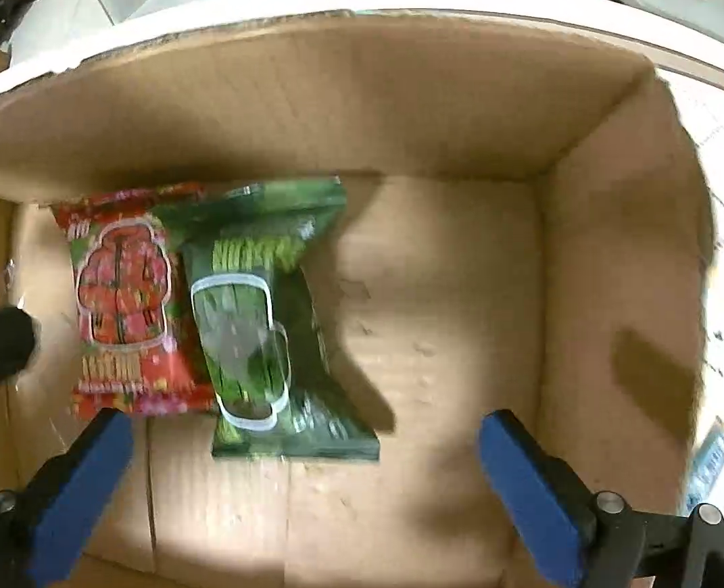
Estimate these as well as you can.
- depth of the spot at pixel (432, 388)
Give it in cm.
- 18.2cm
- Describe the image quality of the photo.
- The photo is somewhat soft and grainy, so the printing on the items is hard to read.
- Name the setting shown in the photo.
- Inside an open cardboard box
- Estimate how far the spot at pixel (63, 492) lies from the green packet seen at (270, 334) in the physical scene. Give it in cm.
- 8.5cm
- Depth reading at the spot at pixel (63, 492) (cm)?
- 6.2cm
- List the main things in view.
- A red packet, a green packet, a cardboard box and the blue-padded fingers of a gripper are in view.
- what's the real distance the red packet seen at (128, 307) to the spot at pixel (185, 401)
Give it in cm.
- 4.9cm
